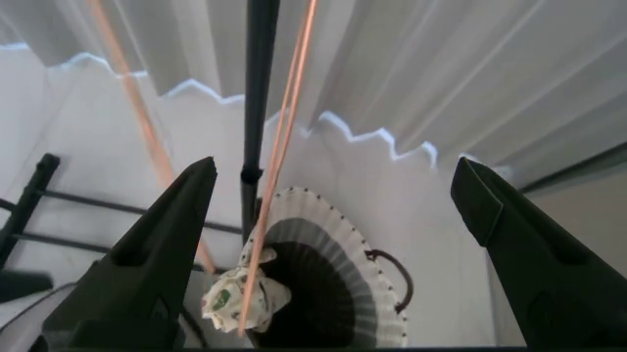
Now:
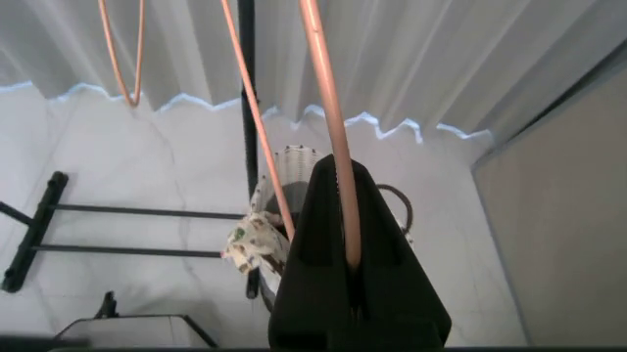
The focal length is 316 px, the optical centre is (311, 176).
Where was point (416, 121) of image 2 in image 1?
[435, 146]
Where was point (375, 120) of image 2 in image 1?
[392, 139]
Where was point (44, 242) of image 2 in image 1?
[27, 229]
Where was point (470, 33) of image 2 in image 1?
[518, 76]
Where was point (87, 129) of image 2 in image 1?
[85, 108]
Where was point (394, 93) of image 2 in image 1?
[418, 119]
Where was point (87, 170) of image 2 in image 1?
[80, 155]
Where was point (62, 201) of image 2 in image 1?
[50, 187]
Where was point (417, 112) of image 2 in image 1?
[439, 140]
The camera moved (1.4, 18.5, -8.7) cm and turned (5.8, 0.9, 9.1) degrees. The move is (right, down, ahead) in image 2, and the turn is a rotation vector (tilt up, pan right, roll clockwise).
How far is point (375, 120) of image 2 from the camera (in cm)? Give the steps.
Same point in image 1: (392, 139)
Lens distortion: small
With the camera's turn undone = (392, 139) rotated by (-5.8, -0.9, -9.1) degrees = (382, 159)
Parallax in y = 159 - 120 = 39 px
Pixels from centre = 159 - 176 = -17 px
Depth = (focal length * move down - pixels from centre * move ahead) / parallax = (316 * 18.5 - (-17) * (-8.7)) / 39 = (5846 - 147.9) / 39 = 5698.1 / 39 = 146.1 cm
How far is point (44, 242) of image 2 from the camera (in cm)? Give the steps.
Same point in image 1: (27, 229)
Lens distortion: too large to triangulate
Estimated depth ≈ 101.5 cm
